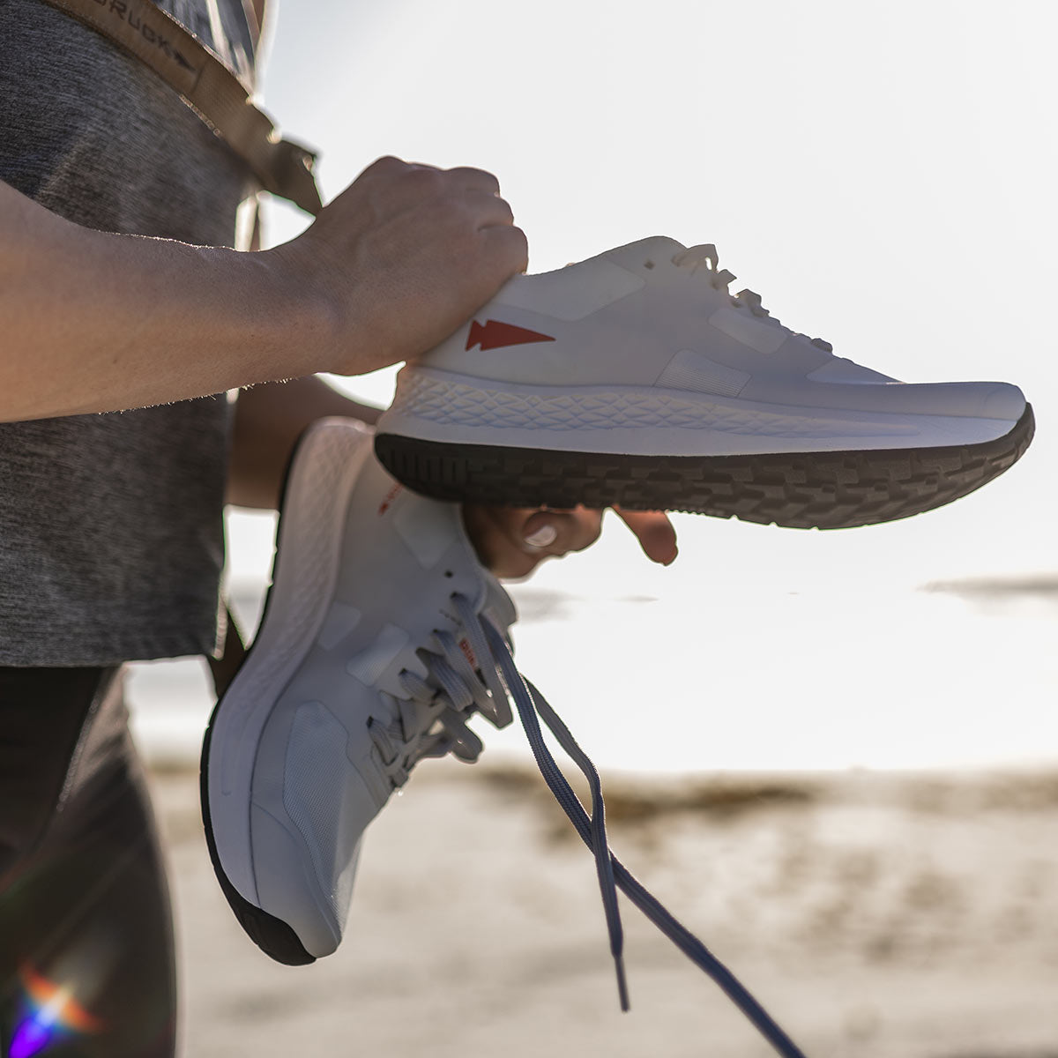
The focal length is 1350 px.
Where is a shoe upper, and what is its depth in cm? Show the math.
Pixel: (677, 339)
Edges: (482, 309), (1020, 393)
Size in pixels = √((1020 - 482)² + (393 - 309)²) = 545 px
True size ≈ 25.0 cm
Depth = focal length · true size / size in pixels = 1350 · 25.0 / 545 = 61.9 cm
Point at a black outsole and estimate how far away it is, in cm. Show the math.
Pixel: (708, 478)
Edges: (391, 473), (999, 473)
Size in pixels = 999 - 391 = 608 px
True size ≈ 27.3 cm
Depth = focal length · true size / size in pixels = 1350 · 27.3 / 608 = 60.6 cm
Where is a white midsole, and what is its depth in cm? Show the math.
Pixel: (652, 421)
Edges: (388, 411), (1007, 432)
Size in pixels = √((1007 - 388)² + (432 - 411)²) = 619 px
True size ≈ 27.8 cm
Depth = focal length · true size / size in pixels = 1350 · 27.8 / 619 = 60.6 cm
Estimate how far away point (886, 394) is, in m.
0.594
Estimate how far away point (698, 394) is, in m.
0.611
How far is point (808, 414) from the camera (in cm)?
59.7
